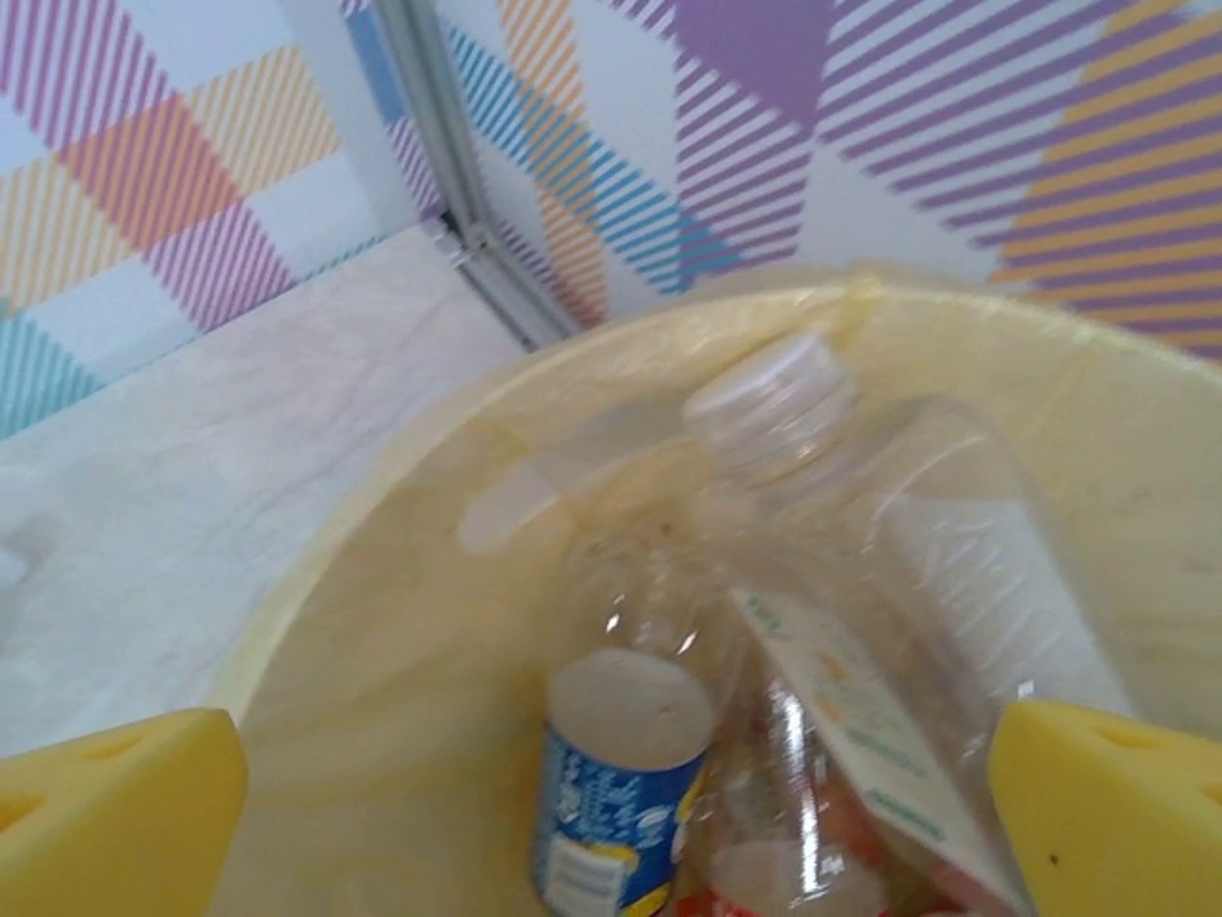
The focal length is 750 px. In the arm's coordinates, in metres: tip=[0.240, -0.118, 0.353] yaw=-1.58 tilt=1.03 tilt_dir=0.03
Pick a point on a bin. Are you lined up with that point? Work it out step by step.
Bin: at (363, 650)
Spot straight below the gripper: (651, 865)
Gap right in the picture ≈ -0.061 m
Gap up in the picture ≈ 0.035 m
Picture right, in the arm's axes = (cos(yaw), sin(yaw)) = (cos(-1.58), sin(-1.58)) = (-0.009, -1.000)
Picture up, in the arm's axes = (-sin(yaw), cos(yaw)) = (1.000, -0.009)
Move = gap right × picture right + gap up × picture up = -0.061 × (-0.009, -1.000) + 0.035 × (1.000, -0.009) = (0.036, 0.061) m
New position = tip + move = (0.240, -0.118) + (0.036, 0.061) = (0.276, -0.057) m
Length of the move = √(0.036² + 0.061²) = 0.071 m
Lined up (within 0.02 m)? 0.071 ≥ 0.02, so no
